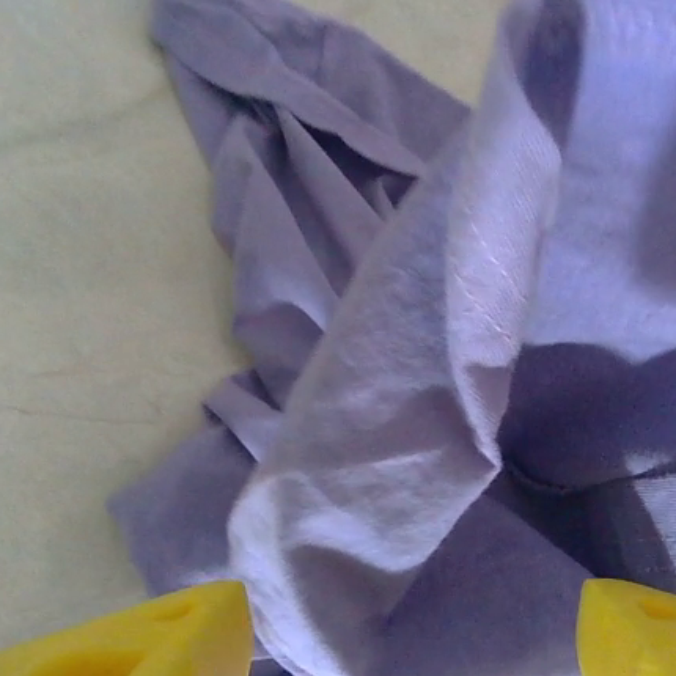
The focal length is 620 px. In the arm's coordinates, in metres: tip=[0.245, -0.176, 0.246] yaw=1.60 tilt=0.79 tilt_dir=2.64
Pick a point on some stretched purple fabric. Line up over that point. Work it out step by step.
Stretched purple fabric: at (580, 329)
Going straight down, the gripper lands at: (334, 588)
Offset right in the picture: about 0.036 m
Offset up in the picture: about 0.049 m
Picture right, in the arm's axes = (cos(yaw), sin(yaw)) = (cos(1.60), sin(1.60)) = (-0.029, 1.000)
Picture up, in the arm's axes = (-sin(yaw), cos(yaw)) = (-1.000, -0.029)
Move = offset right * picture right + offset up * picture up = 0.036 * (-0.029, 1.000) + 0.049 * (-1.000, -0.029) = (-0.050, 0.035) m
Goal = tip + move = (0.245, -0.176) + (-0.050, 0.035) = (0.195, -0.141) m
Distance to move = sqrt((-0.050)^2 + 0.035^2) = 0.061 m
Lined up to begin with (within 0.02 m)? 0.061 >= 0.02, so no
